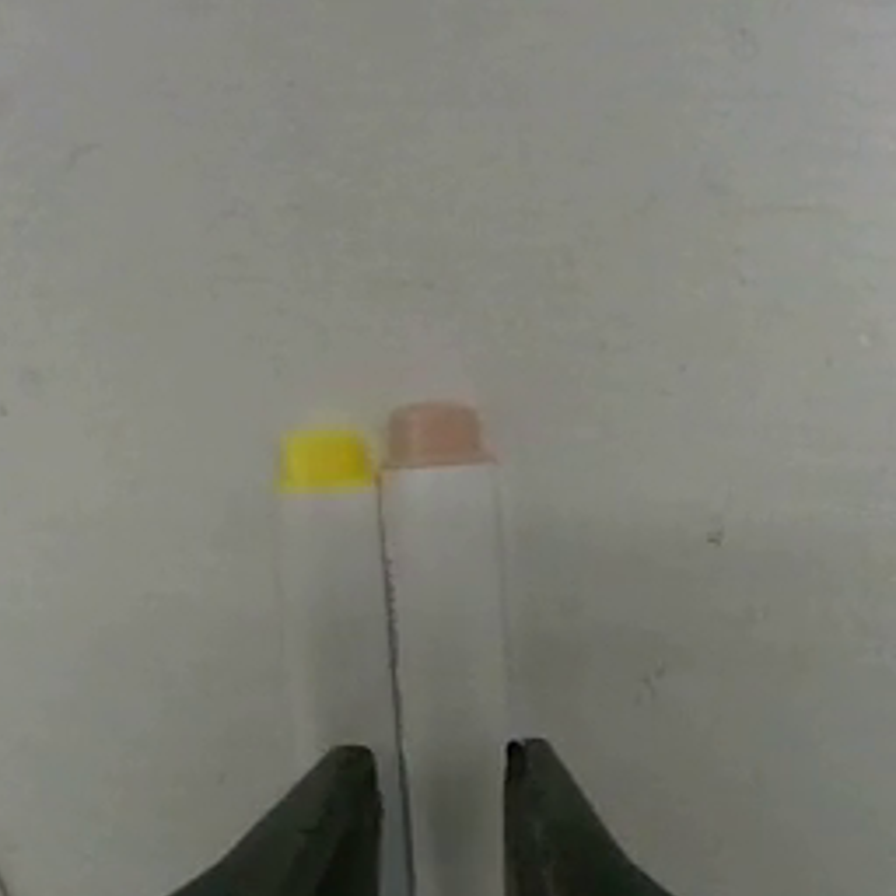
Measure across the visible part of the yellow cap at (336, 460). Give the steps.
Physical span ≈ 1.1 cm
Endpoints: (281, 460), (372, 460)
Span in the image = 372 − 281 = 91 px
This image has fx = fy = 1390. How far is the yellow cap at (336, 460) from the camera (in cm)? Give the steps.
Depth = focal length × physical span ÷ span in the image = 1390 × 1.1 ÷ 91 = 16.8 cm
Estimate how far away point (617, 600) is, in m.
0.16
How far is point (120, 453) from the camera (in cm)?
17.2
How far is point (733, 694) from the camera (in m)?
0.15
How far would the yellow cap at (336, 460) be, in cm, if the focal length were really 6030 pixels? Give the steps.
Depth = focal length × physical span ÷ span in the image = 6030 × 1.1 ÷ 91 = 72.9 cm
